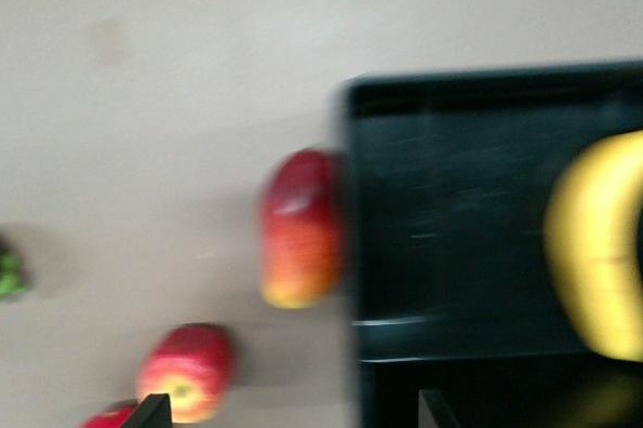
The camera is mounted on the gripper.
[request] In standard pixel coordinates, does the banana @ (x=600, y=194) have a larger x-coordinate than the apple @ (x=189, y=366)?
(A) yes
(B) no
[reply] A
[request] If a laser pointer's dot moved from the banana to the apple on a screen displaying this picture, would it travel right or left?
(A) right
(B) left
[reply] B
